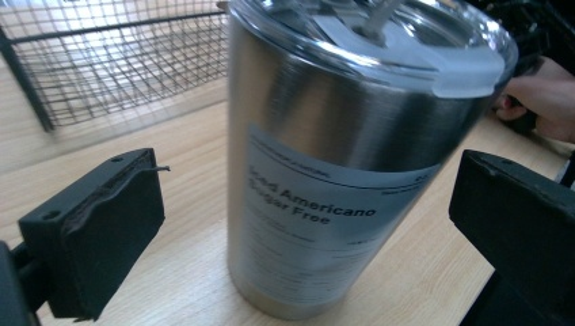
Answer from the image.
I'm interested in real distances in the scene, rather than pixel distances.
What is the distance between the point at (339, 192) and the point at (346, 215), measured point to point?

It's about 0.013 m.

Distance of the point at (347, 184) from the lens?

Approximately 0.090 m.

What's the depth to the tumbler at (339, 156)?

I'd say 0.083 m.

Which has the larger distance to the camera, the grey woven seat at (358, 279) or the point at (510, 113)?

I can't spot any grey woven seat.

